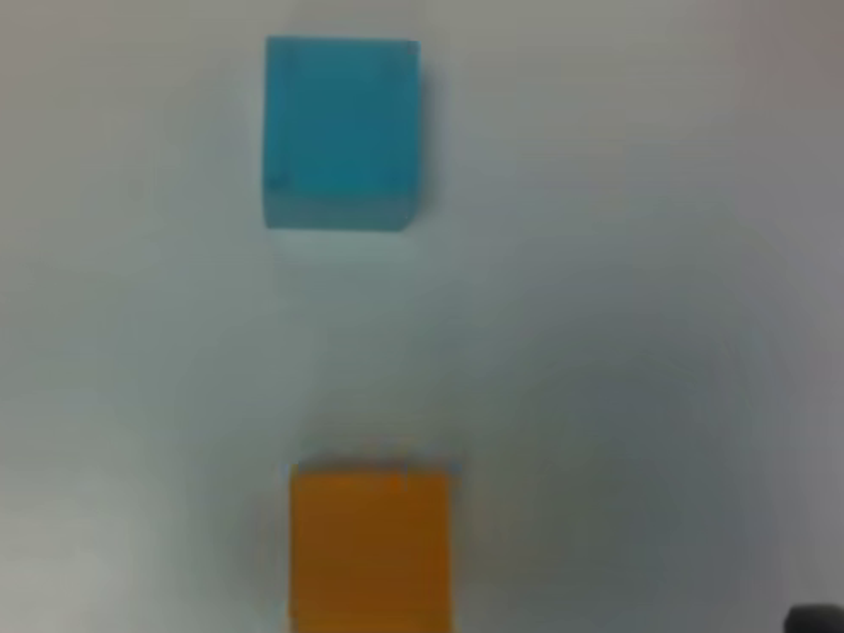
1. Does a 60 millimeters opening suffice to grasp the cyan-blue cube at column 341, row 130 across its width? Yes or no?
yes
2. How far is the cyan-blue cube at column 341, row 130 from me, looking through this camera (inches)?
10.1 inches
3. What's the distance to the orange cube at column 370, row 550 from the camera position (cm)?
25.1 centimeters
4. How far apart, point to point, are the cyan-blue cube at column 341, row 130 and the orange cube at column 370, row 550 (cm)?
10.3 centimeters
